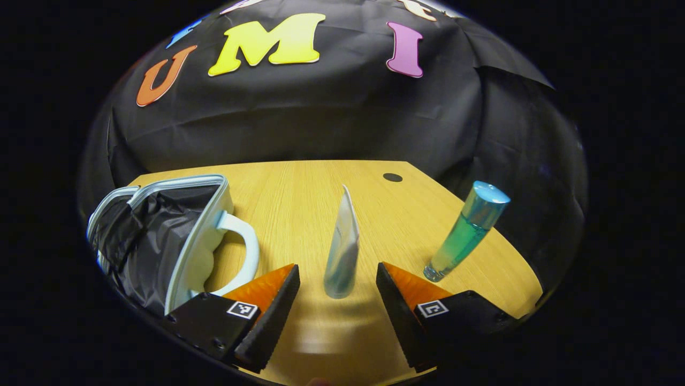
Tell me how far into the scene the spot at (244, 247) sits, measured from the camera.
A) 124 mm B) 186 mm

B

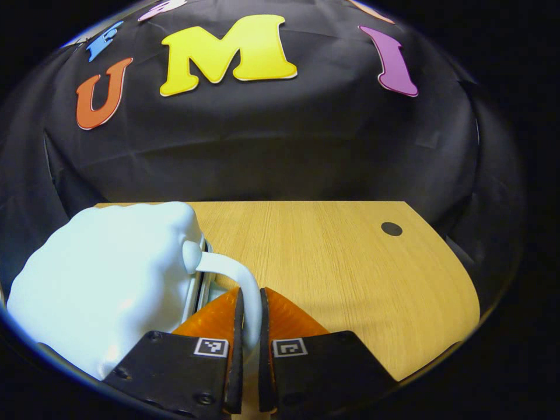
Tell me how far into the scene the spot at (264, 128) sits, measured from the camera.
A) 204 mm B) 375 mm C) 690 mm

B

